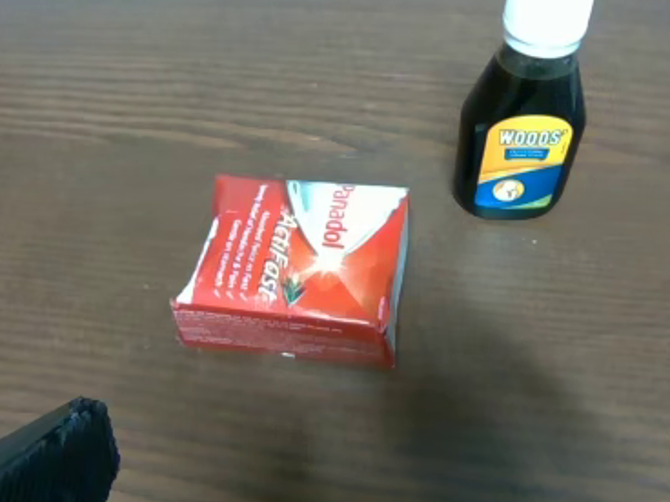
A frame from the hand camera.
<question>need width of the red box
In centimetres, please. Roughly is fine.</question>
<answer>8</answer>
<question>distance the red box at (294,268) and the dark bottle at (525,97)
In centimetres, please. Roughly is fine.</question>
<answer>11</answer>
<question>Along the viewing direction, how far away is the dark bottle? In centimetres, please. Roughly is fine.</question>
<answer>23</answer>
